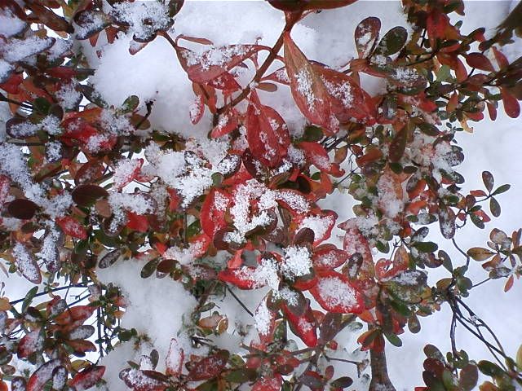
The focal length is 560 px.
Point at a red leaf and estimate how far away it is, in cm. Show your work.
Location: (307, 88)
Endpoints: (284, 33), (331, 132)
Span in pixels = √((331 − 284)² + (132 − 33)²) = 110 px
Physical span ≈ 3.7 cm
Distance from the camera = focal length × physical span ÷ span in pixels = 560 × 3.7 ÷ 110 = 18.8 cm
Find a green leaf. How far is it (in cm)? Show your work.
Location: (392, 41)
Endpoints: (377, 53), (405, 29)
Span in pixels = √((405 − 377)² + (53 − 29)²) = 37 px
Physical span ≈ 1.5 cm
Distance from the camera = focal length × physical span ÷ span in pixels = 560 × 1.5 ÷ 37 = 22.7 cm
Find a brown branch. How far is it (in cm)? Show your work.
Location: (263, 66)
Endpoints: (218, 116), (300, 14)
Span in pixels = √((300 − 218)² + (116 − 14)²) = 131 px
Physical span ≈ 4.8 cm
Distance from the camera = focal length × physical span ÷ span in pixels = 560 × 4.8 ÷ 131 = 20.5 cm
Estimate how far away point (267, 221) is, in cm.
21.8
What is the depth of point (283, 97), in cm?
26.7
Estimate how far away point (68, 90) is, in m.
0.256
